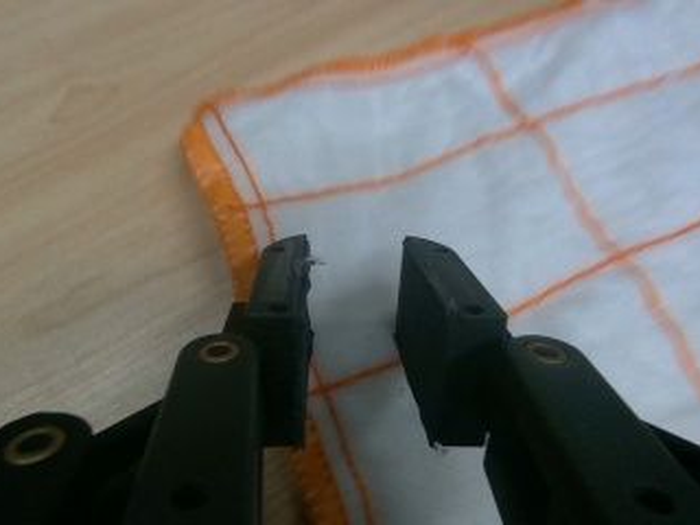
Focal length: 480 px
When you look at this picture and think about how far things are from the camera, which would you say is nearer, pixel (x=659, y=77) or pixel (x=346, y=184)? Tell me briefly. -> Pixel (x=346, y=184) is closer.
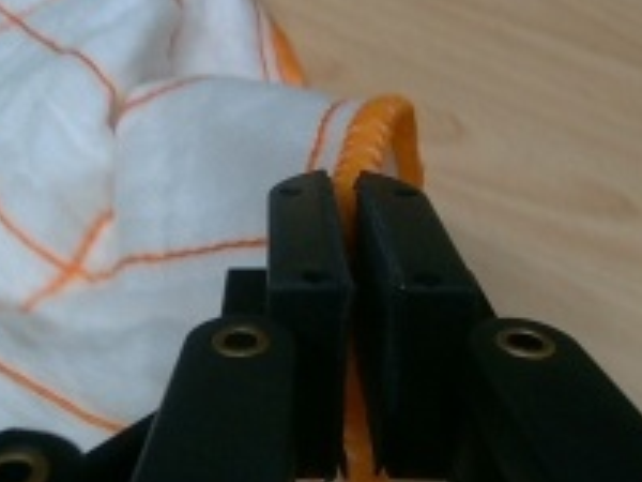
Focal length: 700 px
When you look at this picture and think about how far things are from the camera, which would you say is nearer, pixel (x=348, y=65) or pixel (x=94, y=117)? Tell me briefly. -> Pixel (x=94, y=117) is closer.
